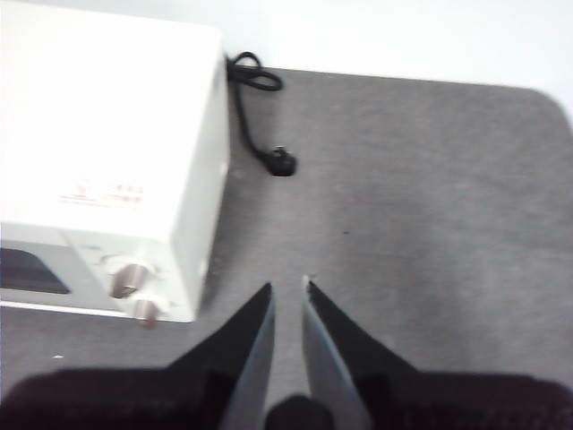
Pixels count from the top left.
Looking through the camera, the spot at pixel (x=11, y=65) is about 0.29 metres away.
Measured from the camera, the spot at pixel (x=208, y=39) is 0.33 metres away.
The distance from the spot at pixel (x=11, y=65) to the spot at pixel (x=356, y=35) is 0.44 metres.
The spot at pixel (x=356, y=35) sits 0.58 metres from the camera.
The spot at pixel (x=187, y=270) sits 0.31 metres from the camera.
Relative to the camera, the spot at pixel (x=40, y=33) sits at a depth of 0.31 metres.
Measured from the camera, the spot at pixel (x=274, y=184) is 0.51 metres away.
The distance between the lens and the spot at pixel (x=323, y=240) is 0.48 metres.
